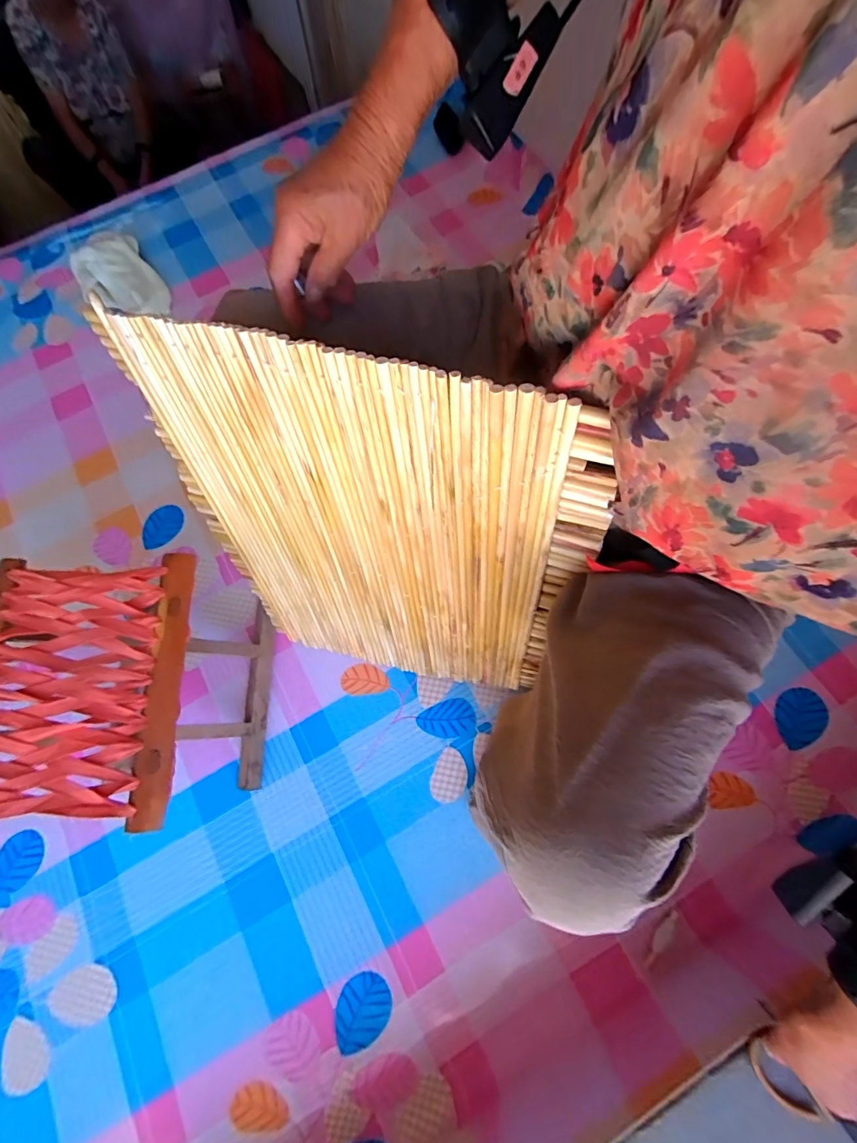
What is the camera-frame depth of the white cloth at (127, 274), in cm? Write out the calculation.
Edges: (74, 278), (162, 278)
True size across the view ≈ 19.4 cm
Size in pixels = 162 - 74 = 88 px
Focal length ≈ 430 px
Depth = focal length · true size / size in pixels = 430 · 19.4 / 88 = 94.8 cm
